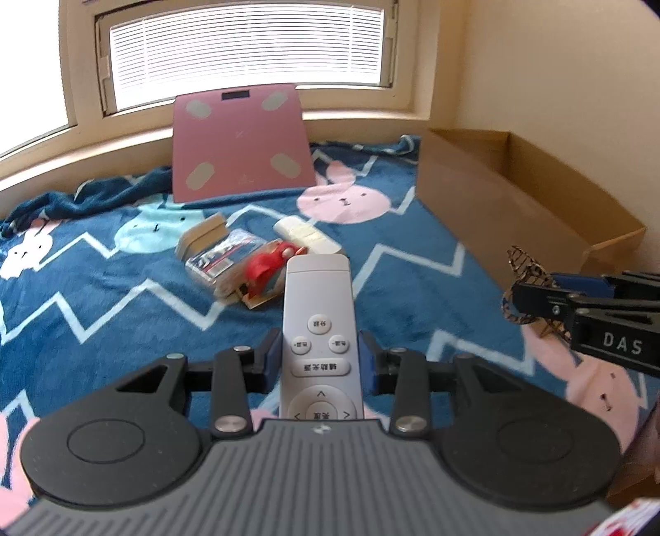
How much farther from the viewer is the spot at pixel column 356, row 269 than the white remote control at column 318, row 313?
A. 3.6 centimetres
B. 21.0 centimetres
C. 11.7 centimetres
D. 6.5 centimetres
B.

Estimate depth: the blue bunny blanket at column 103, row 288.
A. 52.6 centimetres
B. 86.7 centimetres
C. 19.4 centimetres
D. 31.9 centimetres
D.

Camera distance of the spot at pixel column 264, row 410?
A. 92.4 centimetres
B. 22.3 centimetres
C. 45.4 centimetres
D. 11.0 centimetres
B.

